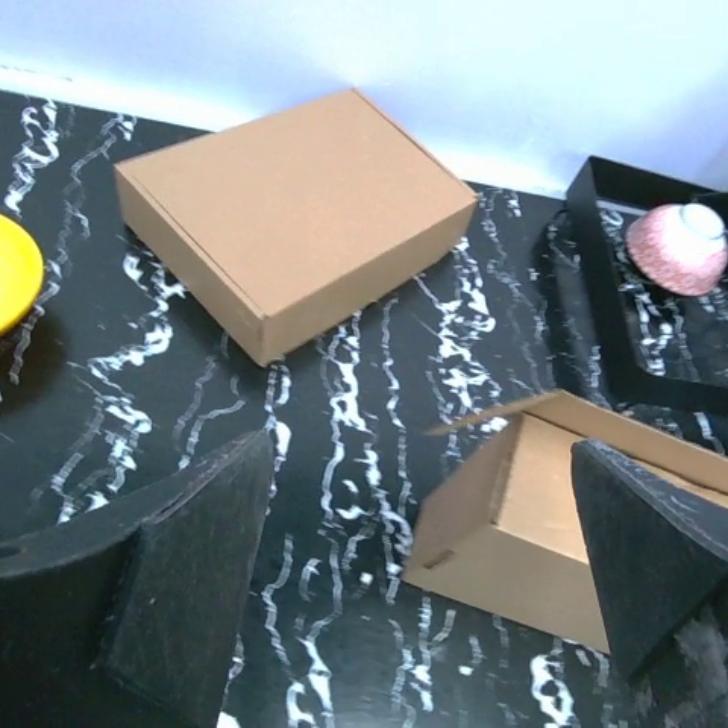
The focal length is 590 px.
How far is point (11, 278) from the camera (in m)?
0.415
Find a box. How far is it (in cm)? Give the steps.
Position in the image: (294, 216)
Opposite edges: (248, 123), (361, 307)
Span in the image = √((361 - 248)² + (307 - 123)²) = 216 px
Real span ≈ 19.4 cm
Depth = focal length × real span / span in the image = 590 × 19.4 / 216 = 53.0 cm
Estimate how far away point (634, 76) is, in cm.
61.3
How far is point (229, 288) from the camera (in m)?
0.432
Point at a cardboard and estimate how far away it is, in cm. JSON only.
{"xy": [499, 546], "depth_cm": 28.2}
